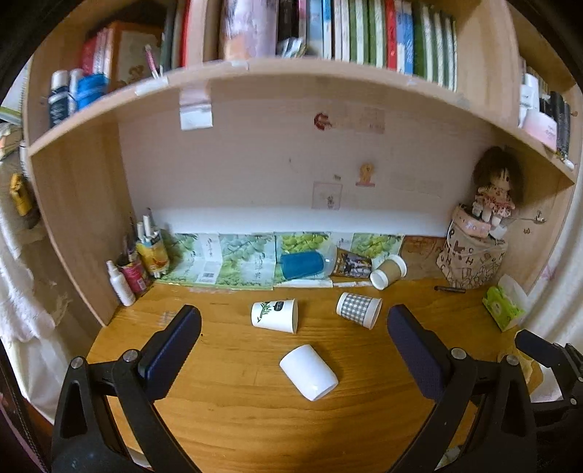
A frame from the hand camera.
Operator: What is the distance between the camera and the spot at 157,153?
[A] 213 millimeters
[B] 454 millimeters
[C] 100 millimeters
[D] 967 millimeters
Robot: B
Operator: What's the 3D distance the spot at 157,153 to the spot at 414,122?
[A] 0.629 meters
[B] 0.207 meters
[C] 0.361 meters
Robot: A
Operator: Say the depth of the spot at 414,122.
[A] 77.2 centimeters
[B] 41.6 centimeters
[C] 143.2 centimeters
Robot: B
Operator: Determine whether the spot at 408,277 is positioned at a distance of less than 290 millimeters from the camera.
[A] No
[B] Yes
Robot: A
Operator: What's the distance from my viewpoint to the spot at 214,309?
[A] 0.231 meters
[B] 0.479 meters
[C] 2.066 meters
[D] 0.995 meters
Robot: B
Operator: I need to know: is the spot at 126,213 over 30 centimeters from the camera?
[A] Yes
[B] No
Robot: A
